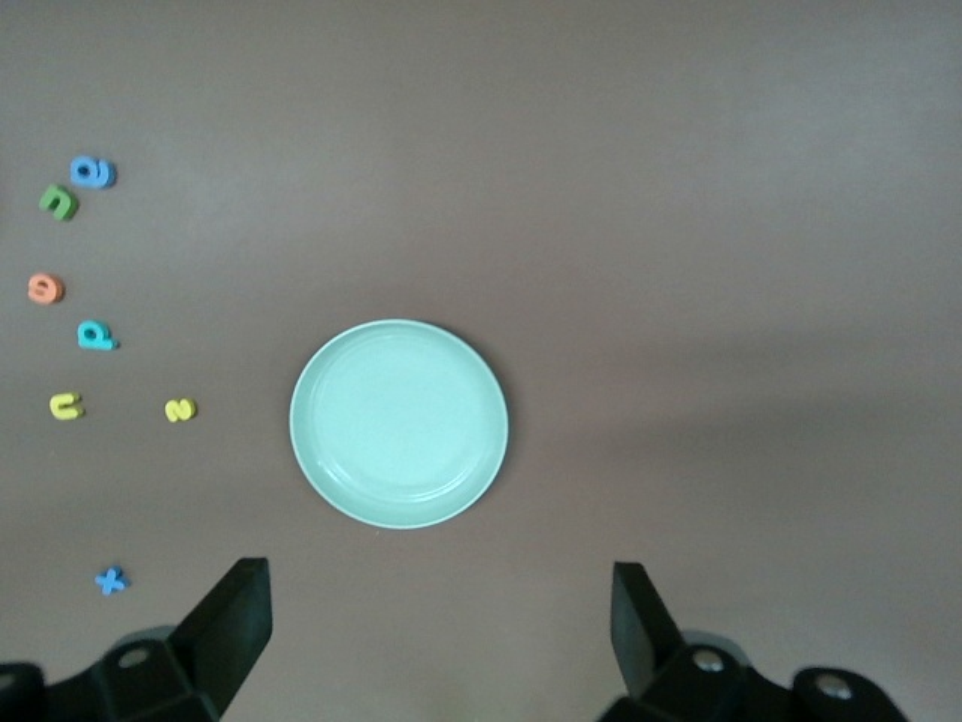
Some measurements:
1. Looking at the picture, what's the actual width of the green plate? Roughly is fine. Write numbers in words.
Twenty centimetres
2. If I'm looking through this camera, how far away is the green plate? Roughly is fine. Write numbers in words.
Fifty-five centimetres
